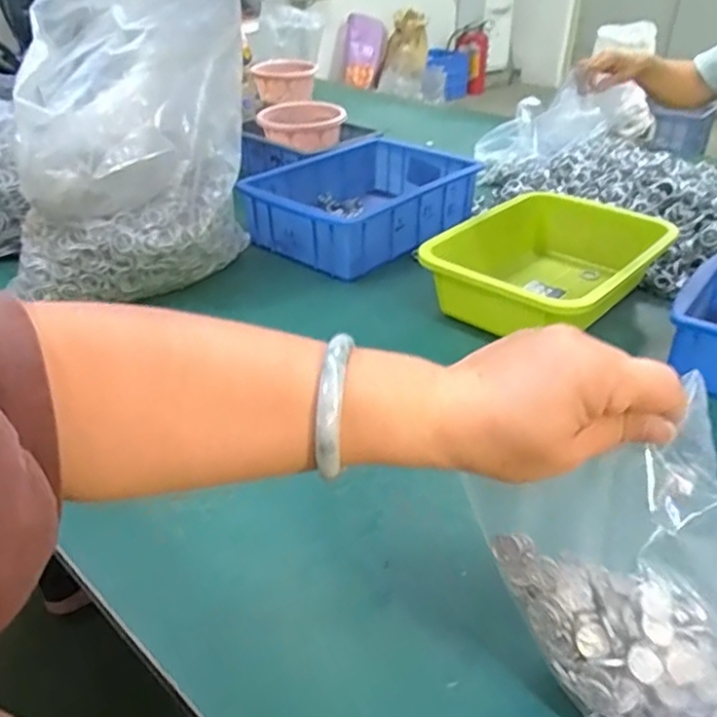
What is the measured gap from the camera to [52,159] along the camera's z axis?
59.4 cm

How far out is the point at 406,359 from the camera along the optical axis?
0.990 feet

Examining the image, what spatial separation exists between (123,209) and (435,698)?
533 mm

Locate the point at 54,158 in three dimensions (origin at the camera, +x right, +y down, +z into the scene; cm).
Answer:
(-27.9, -18.3, 59.4)

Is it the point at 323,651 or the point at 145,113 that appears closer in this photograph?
the point at 323,651

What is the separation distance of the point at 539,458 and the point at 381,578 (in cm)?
19.1

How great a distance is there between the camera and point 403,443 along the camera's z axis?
11.14 inches

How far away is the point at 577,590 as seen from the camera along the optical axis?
13.27 inches

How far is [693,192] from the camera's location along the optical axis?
0.793m

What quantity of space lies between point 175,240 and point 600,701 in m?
0.539

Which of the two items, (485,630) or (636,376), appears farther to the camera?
(485,630)

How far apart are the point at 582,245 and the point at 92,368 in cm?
71.0

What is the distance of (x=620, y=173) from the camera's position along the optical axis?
855 mm

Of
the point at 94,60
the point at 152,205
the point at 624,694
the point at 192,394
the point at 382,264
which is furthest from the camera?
the point at 382,264

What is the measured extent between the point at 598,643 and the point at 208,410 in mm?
233

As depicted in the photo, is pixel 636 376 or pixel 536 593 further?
pixel 536 593

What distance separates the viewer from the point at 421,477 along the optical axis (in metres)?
0.498

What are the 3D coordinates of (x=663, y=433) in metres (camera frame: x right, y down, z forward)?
(0.138, 0.034, 0.293)

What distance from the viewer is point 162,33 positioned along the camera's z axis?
24.48 inches

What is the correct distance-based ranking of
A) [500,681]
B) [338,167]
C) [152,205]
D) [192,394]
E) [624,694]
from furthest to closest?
[338,167]
[152,205]
[500,681]
[624,694]
[192,394]

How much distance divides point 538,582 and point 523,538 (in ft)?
0.079

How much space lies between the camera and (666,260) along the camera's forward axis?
762 mm

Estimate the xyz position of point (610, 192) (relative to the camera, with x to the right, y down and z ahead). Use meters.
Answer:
(0.324, -0.213, 0.833)
